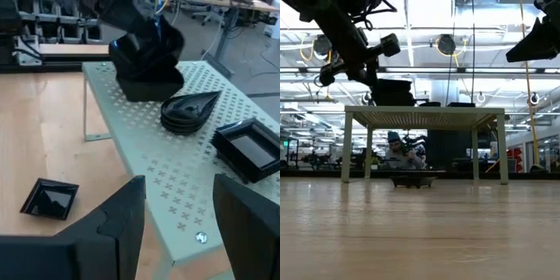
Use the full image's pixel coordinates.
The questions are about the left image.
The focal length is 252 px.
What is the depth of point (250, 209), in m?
0.07
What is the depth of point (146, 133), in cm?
28.4
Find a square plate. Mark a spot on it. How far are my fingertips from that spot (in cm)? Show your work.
Where the fingertips would meet: pixel (177, 185), depth ~ 10.9 cm
Square plate: pixel (254, 148), depth ~ 24.4 cm
Forward = object depth - fingertip depth = 24.4 - 10.9 = 13.5 cm
Right of the fingertips ~ 8.9 cm
Down from the fingertips ~ -1.2 cm
Straight-line distance = sqrt(forward**2 + right**2 + down**2) = sqrt(13.5**2 + 8.9**2 + (-1.2)**2) = 16.2 cm
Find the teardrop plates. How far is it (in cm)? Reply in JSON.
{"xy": [188, 111], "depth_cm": 29.3}
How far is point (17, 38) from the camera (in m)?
0.66
